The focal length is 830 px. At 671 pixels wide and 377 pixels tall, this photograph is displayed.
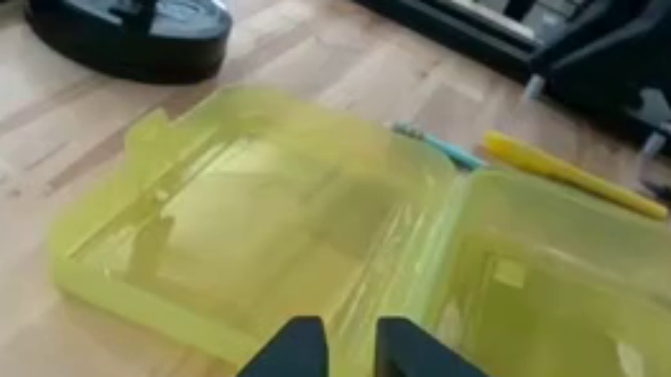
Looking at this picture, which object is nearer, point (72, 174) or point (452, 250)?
point (72, 174)

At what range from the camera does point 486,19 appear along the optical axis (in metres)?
0.798

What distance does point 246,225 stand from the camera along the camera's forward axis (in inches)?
15.59

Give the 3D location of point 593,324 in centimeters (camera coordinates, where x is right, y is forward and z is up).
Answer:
(13.3, 43.6, -7.1)

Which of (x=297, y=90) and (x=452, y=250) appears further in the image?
(x=297, y=90)

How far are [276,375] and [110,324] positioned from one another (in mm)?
240

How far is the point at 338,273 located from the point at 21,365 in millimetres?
159

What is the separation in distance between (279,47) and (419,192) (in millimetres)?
178

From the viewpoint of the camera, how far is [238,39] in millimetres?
584

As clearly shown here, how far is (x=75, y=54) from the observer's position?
46.9cm

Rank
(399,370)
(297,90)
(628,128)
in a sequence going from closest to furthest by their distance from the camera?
(399,370)
(297,90)
(628,128)

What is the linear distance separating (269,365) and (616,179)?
0.579m

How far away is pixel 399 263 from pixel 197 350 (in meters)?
0.134

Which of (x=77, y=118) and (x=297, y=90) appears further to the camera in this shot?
(x=297, y=90)

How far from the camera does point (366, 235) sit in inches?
16.84

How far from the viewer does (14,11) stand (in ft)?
1.621

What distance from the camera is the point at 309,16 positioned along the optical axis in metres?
0.678

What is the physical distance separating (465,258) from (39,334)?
0.234 metres

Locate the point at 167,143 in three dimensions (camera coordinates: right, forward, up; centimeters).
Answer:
(-8.6, 41.9, 2.3)

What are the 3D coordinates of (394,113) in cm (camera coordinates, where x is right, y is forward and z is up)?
(3.9, 57.6, 5.1)

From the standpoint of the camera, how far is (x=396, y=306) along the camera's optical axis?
0.354 metres

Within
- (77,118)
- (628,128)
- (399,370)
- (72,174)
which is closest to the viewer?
(399,370)

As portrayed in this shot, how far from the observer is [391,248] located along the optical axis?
0.427 m
